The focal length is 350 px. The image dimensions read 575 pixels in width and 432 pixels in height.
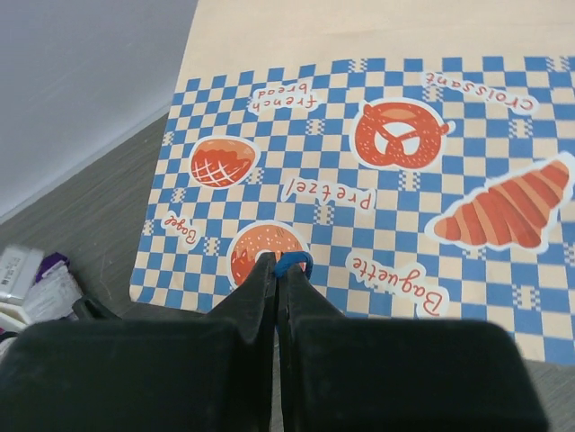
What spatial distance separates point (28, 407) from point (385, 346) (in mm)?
32

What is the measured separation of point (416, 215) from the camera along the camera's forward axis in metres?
0.196

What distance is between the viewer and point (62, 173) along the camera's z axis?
19.15 inches

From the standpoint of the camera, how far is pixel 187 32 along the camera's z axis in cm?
43.4

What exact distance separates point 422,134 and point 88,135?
43.8 centimetres

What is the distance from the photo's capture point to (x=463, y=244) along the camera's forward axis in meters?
0.186

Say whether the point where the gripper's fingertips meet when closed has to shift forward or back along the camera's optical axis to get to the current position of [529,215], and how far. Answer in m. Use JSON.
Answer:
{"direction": "forward", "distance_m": 0.033}

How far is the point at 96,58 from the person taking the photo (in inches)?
15.82

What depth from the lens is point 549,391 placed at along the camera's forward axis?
0.937 feet

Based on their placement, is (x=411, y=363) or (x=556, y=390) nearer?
(x=411, y=363)

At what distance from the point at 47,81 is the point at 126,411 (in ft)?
1.559

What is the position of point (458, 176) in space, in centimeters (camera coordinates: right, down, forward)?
(9.9, -2.4, 19.8)

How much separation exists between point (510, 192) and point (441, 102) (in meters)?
0.070

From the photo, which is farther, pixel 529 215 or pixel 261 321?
pixel 529 215

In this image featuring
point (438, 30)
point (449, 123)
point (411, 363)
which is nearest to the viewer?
point (411, 363)

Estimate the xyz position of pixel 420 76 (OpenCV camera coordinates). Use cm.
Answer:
(9.0, -9.3, 22.9)

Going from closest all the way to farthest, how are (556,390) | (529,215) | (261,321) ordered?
(261,321)
(529,215)
(556,390)

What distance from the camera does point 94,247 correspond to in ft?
1.405

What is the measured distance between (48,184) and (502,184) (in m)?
0.534

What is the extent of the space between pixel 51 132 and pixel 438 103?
45.1 centimetres

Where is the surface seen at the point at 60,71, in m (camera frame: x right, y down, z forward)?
(-0.250, -0.167, 0.392)

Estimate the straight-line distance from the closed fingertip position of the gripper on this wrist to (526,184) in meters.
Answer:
0.143

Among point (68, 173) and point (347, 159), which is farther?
point (68, 173)

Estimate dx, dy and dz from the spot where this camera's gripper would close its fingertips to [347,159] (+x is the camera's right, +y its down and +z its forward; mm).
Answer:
(42, -55, 70)

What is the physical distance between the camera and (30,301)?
387mm

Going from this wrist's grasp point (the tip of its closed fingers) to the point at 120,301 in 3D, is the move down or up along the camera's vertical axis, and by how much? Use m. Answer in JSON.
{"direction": "down", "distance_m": 0.074}

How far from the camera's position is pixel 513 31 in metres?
0.222
